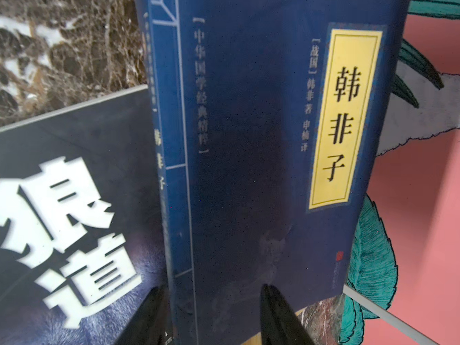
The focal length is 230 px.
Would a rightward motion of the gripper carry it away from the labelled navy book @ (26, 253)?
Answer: yes
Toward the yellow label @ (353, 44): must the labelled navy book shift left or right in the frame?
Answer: right
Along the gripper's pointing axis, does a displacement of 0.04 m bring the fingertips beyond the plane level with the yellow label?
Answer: no
